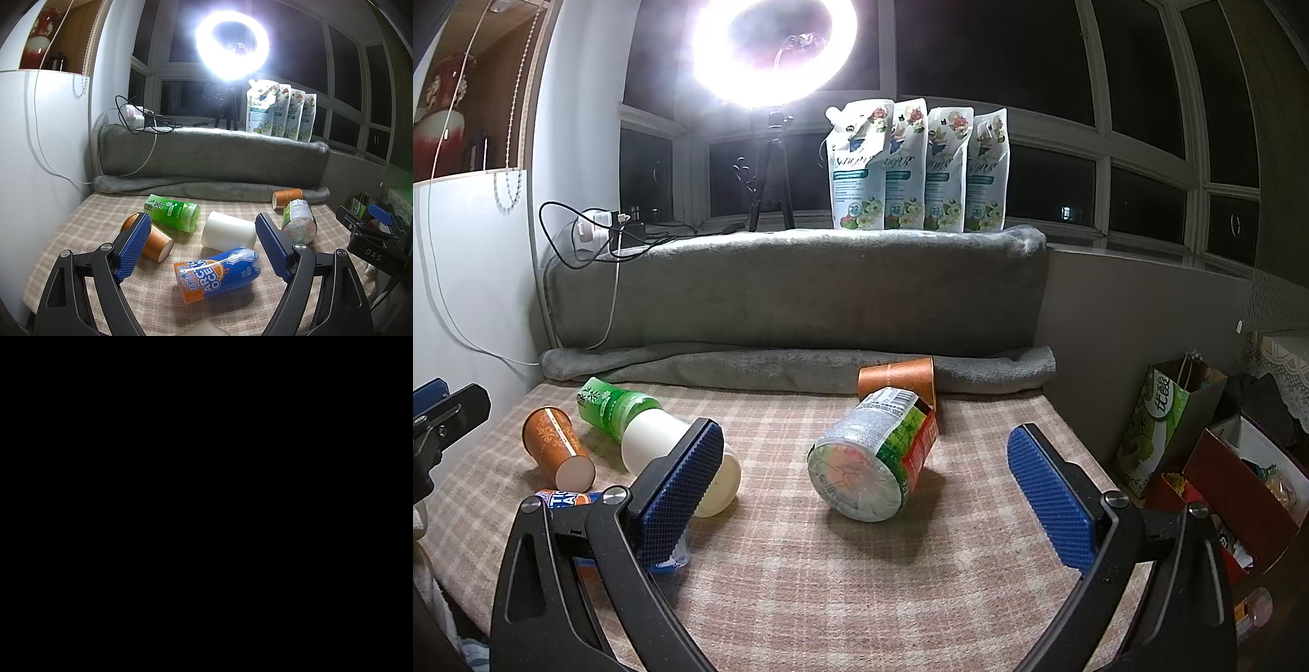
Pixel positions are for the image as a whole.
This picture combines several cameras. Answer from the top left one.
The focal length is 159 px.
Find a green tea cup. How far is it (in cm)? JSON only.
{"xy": [173, 212], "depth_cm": 31.4}
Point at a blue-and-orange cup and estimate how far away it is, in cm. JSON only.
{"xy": [219, 274], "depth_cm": 17.7}
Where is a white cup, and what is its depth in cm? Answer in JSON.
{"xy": [228, 232], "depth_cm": 25.8}
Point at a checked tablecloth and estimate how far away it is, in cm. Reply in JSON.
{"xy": [232, 305], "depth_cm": 17.2}
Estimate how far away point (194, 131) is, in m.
0.449
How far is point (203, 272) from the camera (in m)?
0.175
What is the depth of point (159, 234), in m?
0.248
